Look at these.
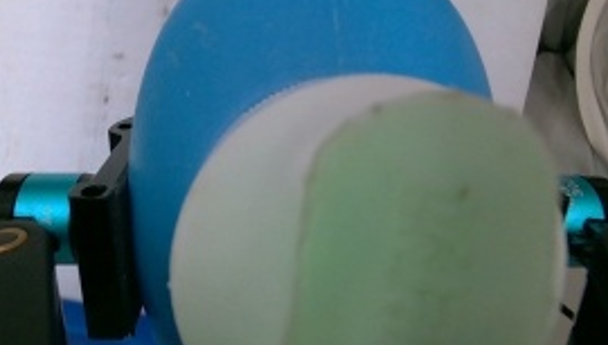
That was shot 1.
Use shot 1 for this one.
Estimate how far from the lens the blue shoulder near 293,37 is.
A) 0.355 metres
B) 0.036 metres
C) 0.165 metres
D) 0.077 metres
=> D) 0.077 metres
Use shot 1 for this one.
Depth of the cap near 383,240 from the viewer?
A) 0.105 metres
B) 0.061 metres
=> B) 0.061 metres
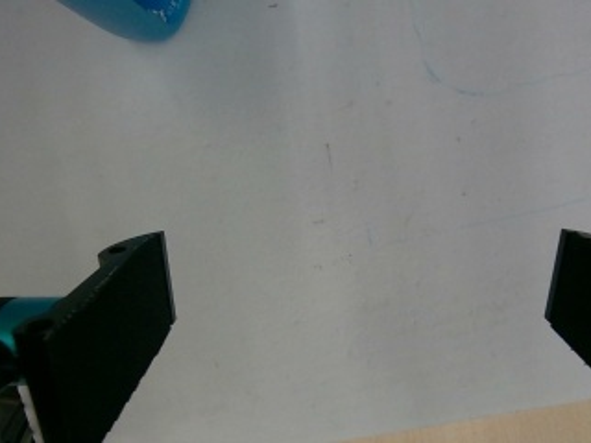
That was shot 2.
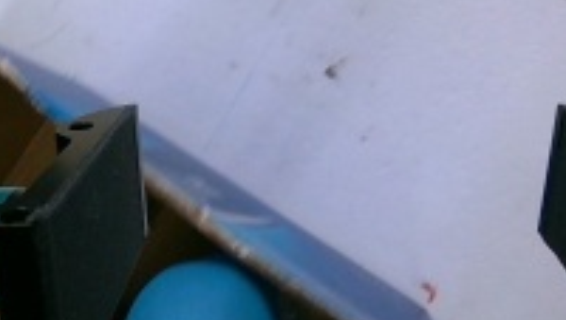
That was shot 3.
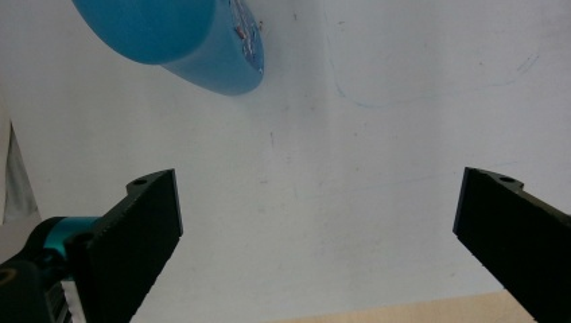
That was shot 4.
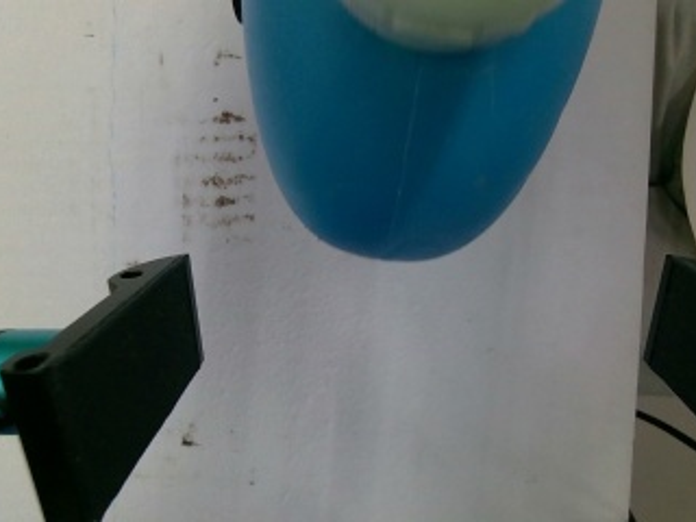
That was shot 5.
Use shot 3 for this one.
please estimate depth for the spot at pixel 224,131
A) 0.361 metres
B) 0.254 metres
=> A) 0.361 metres
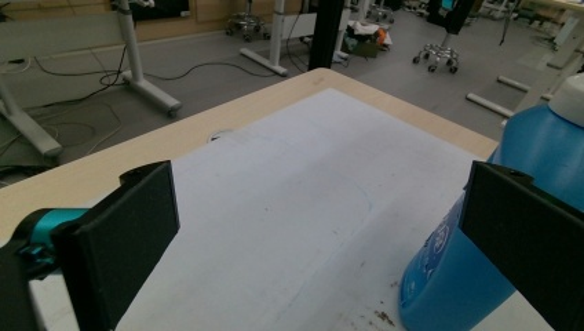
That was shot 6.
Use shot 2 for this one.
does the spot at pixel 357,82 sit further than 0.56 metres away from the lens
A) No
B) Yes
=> A) No
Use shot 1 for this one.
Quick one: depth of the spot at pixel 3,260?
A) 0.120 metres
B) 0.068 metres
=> B) 0.068 metres
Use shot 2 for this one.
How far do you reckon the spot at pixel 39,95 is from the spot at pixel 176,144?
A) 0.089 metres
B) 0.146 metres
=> A) 0.089 metres
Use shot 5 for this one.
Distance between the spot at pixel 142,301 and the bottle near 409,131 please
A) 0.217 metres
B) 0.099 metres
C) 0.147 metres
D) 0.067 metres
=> D) 0.067 metres
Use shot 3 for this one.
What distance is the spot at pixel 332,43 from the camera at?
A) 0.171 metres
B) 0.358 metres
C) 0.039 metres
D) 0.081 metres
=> B) 0.358 metres
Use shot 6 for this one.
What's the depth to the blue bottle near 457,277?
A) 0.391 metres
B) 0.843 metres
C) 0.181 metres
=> C) 0.181 metres
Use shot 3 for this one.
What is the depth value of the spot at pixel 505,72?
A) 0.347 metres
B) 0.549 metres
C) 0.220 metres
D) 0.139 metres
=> A) 0.347 metres
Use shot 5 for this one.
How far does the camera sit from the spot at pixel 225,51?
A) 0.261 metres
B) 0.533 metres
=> A) 0.261 metres
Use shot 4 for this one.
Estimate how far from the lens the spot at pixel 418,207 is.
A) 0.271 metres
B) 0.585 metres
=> A) 0.271 metres
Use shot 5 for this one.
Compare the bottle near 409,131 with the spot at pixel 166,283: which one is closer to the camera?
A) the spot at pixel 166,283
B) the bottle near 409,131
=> A) the spot at pixel 166,283
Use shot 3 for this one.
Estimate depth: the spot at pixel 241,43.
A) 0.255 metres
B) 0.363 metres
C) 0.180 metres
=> B) 0.363 metres
